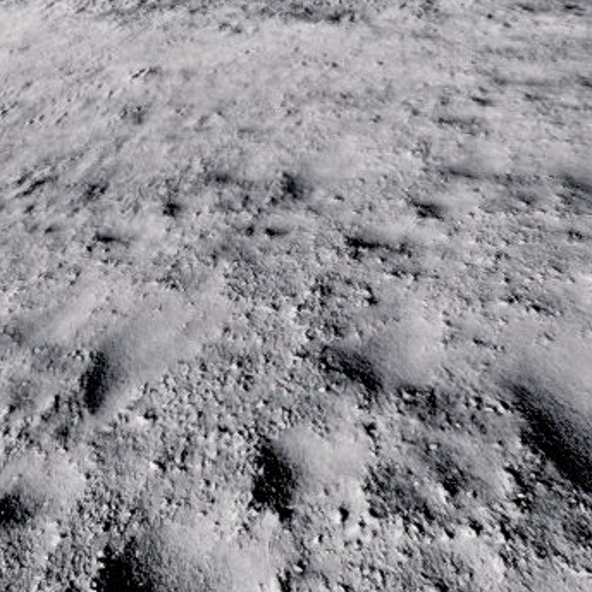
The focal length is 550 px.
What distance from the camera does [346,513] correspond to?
3.59 m

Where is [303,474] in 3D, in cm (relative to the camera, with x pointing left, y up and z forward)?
(-8, -123, 395)

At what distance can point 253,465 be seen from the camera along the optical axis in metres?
4.15

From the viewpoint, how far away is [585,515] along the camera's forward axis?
3064 millimetres

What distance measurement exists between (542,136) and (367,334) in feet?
16.4

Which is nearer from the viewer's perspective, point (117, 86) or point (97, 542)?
point (97, 542)

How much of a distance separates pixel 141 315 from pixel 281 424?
8.60ft

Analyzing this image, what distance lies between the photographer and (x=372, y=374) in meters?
4.59

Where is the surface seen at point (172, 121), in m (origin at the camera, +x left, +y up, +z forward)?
(2.75, 4.06, 13.11)

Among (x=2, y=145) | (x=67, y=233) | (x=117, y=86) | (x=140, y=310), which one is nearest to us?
(x=140, y=310)

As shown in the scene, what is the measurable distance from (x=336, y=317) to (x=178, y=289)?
2.16 meters

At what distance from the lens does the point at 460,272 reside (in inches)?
215

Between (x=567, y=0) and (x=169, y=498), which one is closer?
(x=169, y=498)

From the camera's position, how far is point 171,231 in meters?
8.15

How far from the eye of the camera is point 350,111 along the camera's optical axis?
10875 mm

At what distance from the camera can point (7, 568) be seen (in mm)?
4058

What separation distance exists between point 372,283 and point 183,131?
8.06 m

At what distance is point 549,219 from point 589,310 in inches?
69.5

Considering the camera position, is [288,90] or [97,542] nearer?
[97,542]

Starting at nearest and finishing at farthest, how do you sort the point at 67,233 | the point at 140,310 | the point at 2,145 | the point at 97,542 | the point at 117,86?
the point at 97,542 → the point at 140,310 → the point at 67,233 → the point at 2,145 → the point at 117,86

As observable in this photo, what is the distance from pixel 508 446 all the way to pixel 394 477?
795 mm

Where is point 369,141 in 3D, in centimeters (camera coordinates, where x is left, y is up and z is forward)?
(-128, 266, 928)

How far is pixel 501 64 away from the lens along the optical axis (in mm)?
11095
